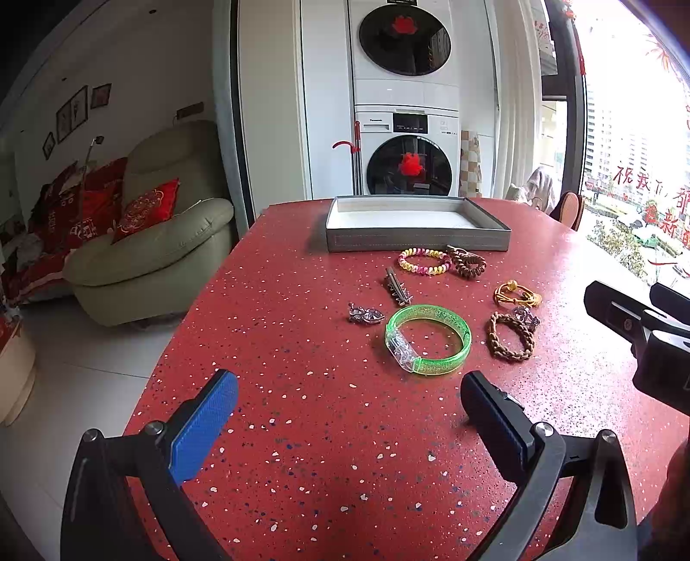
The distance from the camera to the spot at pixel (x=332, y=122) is 121.7 cm.
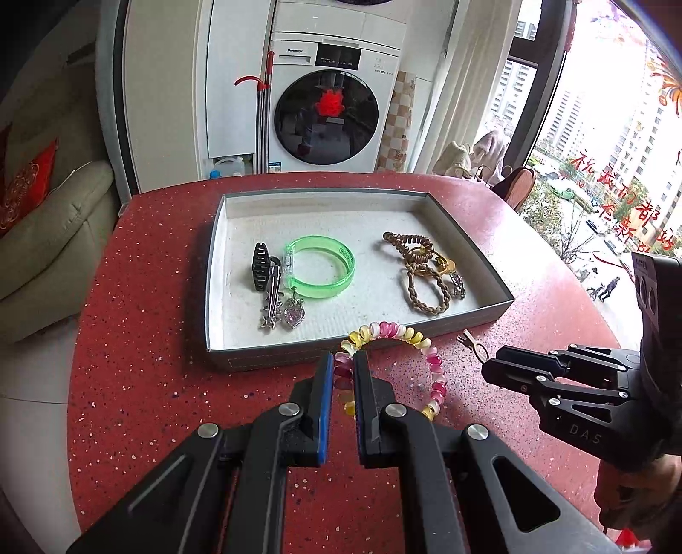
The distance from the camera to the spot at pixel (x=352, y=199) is 33.9 cm.
